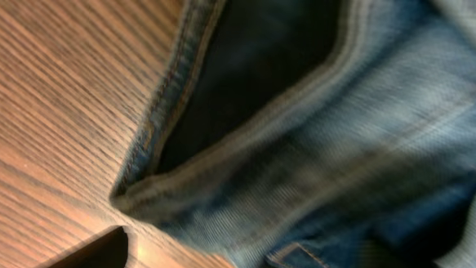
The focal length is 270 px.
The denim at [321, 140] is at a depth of 88 mm.
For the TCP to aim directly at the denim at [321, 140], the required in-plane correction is 26 mm to the right and 36 mm up.
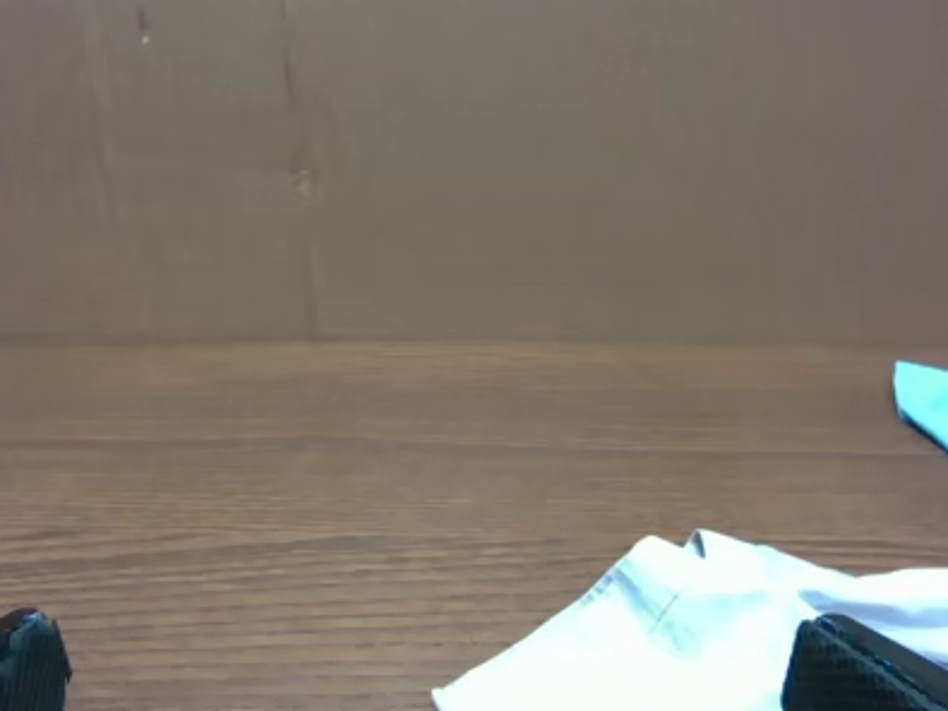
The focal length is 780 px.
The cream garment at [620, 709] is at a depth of 299 mm.
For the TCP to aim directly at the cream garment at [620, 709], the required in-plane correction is 75 mm to the right and 173 mm down.
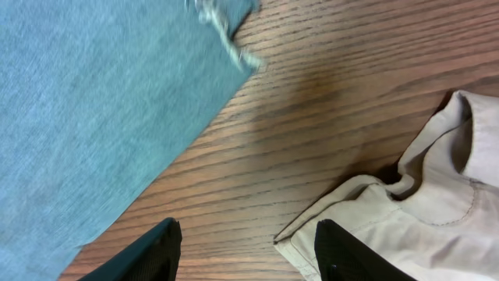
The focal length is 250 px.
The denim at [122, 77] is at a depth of 183 mm.
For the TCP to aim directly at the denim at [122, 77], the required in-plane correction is 92 mm to the left and 36 mm up.
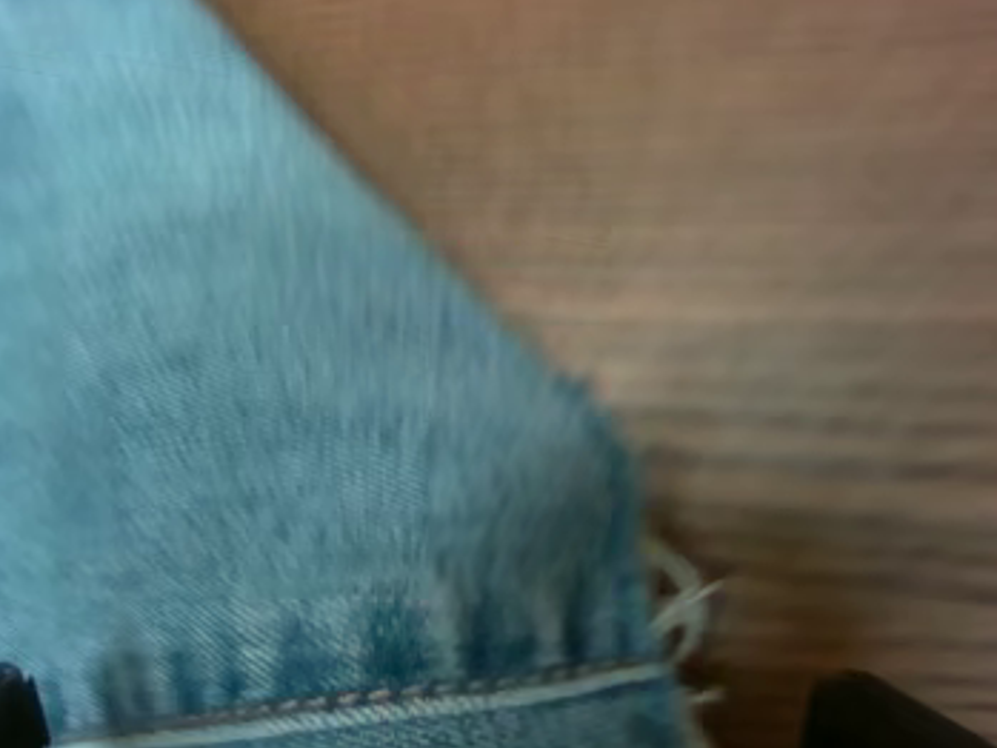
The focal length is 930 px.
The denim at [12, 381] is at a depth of 145 mm.
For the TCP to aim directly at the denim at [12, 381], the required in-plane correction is 64 mm to the left and 11 mm up.
